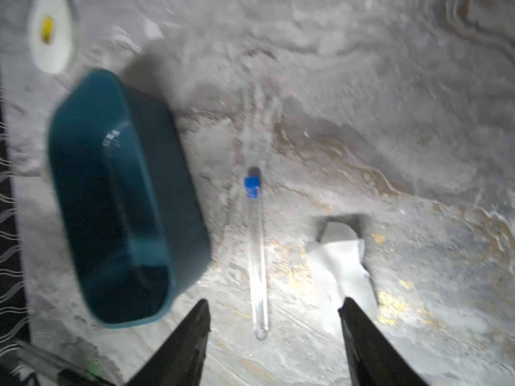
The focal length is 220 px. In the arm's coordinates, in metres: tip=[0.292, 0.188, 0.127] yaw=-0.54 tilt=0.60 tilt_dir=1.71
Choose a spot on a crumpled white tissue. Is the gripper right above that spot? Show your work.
Crumpled white tissue: at (340, 266)
Where the gripper would land: (324, 250)
Error right in the picture ~ 0.014 m
Error up in the picture ~ -0.011 m
Picture right, in the arm's axes = (cos(yaw), sin(yaw)) = (cos(-0.54), sin(-0.54)) = (0.858, -0.514)
Picture up, in the arm's axes = (-sin(yaw), cos(yaw)) = (0.514, 0.858)
Move = error right * picture right + error up * picture up = 0.014 * (0.858, -0.514) + (-0.011) * (0.514, 0.858) = (0.006, -0.017) m
New position = tip + move = (0.292, 0.188) + (0.006, -0.017) = (0.298, 0.171) m
Distance to move = sqrt(0.006**2 + (-0.017)**2) = 0.018 m
Lined up (within 0.02 m)? 0.018 < 0.02, so yes
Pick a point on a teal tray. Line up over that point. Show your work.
Teal tray: at (78, 150)
Where the gripper would land: (324, 250)
Error right in the picture ~ -0.312 m
Error up in the picture ~ 0.095 m
Picture right, in the arm's axes = (cos(yaw), sin(yaw)) = (cos(-0.54), sin(-0.54)) = (0.858, -0.514)
Picture up, in the arm's axes = (-sin(yaw), cos(yaw)) = (0.514, 0.858)
Move = error right * picture right + error up * picture up = -0.312 * (0.858, -0.514) + 0.095 * (0.514, 0.858) = (-0.219, 0.242) m
New position = tip + move = (0.292, 0.188) + (-0.219, 0.242) = (0.073, 0.430) m
Distance to move = sqrt((-0.219)**2 + 0.242**2) = 0.326 m
Lined up already (within 0.02 m)? 0.326 >= 0.02, so no
